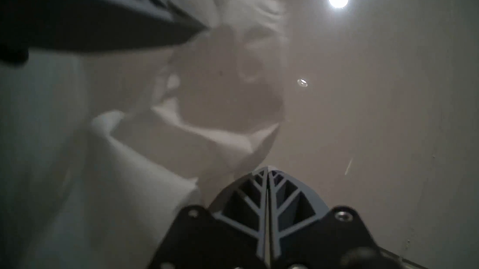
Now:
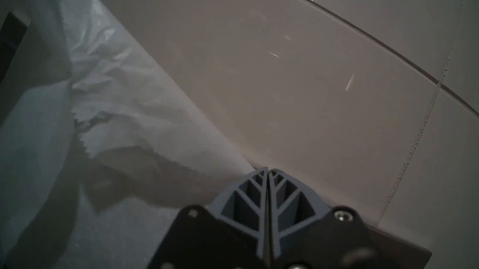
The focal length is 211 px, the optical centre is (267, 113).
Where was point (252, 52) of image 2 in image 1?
hidden
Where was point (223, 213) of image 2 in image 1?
on the gripper
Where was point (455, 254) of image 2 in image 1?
out of view
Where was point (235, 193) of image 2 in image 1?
on the gripper
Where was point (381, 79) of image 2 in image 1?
hidden
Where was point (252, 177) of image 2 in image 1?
on the gripper
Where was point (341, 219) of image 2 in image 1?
on the gripper
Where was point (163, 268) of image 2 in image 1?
on the gripper
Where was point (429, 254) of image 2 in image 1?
out of view
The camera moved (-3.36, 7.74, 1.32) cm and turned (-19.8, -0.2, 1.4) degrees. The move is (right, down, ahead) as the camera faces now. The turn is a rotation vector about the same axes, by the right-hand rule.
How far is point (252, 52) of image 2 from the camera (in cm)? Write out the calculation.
In image 1: hidden, so can't triangulate
Depth ≈ 14.2 cm
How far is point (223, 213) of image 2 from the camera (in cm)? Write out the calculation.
In image 1: it moves with the camera, so can't triangulate
Depth ≈ 7.4 cm
